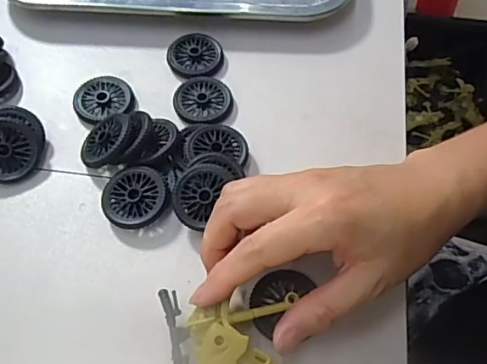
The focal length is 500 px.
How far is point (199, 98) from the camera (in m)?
0.326
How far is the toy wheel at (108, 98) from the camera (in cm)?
32.7
